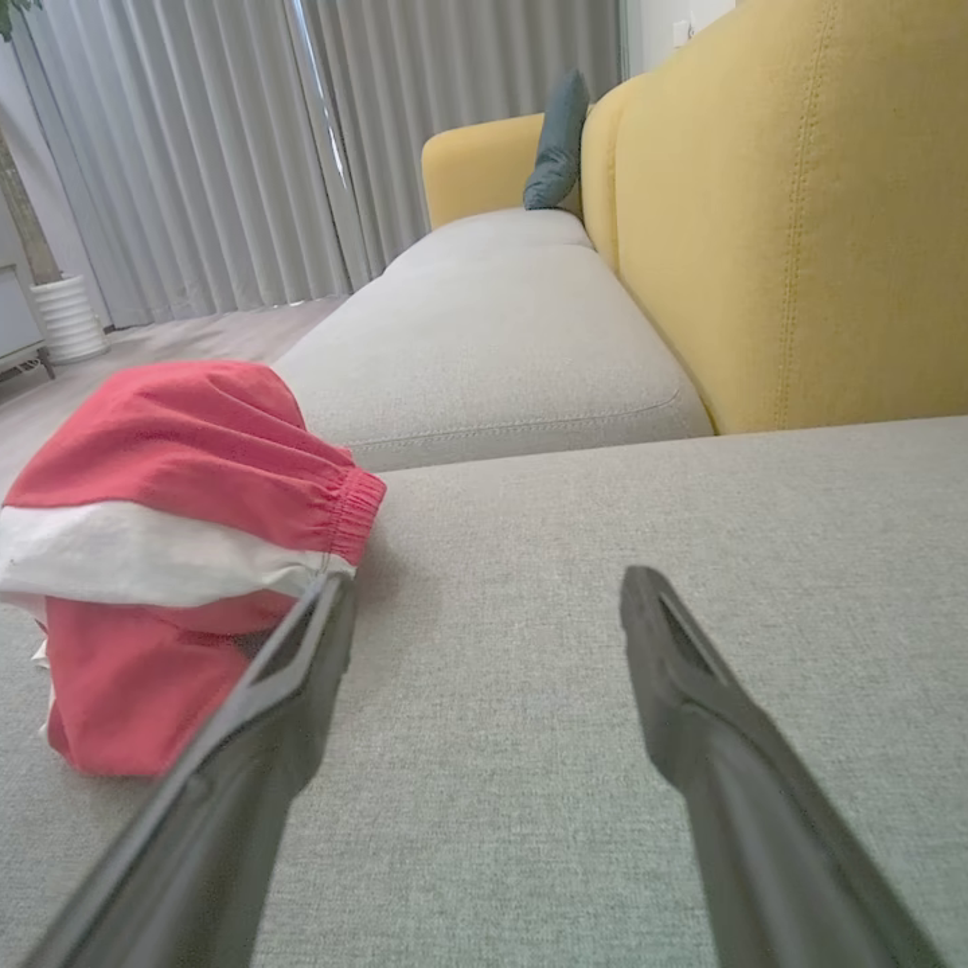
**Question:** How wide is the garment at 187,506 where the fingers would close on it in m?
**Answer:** 0.10 meters

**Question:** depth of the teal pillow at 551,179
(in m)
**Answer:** 2.17 meters

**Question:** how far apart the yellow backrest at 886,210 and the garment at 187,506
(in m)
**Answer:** 0.50 meters

